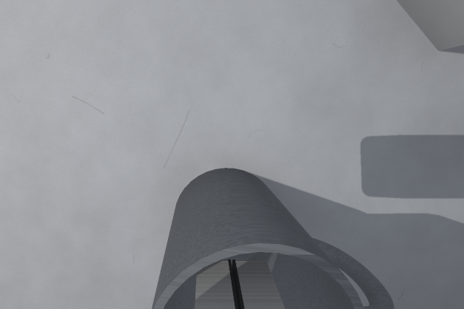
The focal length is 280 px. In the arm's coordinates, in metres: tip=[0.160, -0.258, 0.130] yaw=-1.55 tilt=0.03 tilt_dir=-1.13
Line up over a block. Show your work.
Block: pixel (437, 2)
Going straight down, the gripper lands at: (216, 196)
Offset right in the picture ≈ 0.123 m
Offset up in the picture ≈ 0.120 m
Picture right, in the arm's axes = (cos(yaw), sin(yaw)) = (cos(-1.55), sin(-1.55)) = (0.021, -1.000)
Picture up, in the arm's axes = (-sin(yaw), cos(yaw)) = (1.000, 0.021)
Move = offset right × picture right + offset up × picture up = 0.123 × (0.021, -1.000) + 0.120 × (1.000, 0.021) = (0.123, -0.120) m
Goal = tip + move = (0.160, -0.258) + (0.123, -0.120) = (0.283, -0.378) m
Length of the move = √(0.123² + (-0.120)²) = 0.172 m
Lined up already (within 0.02 m)? 0.172 ≥ 0.02, so no
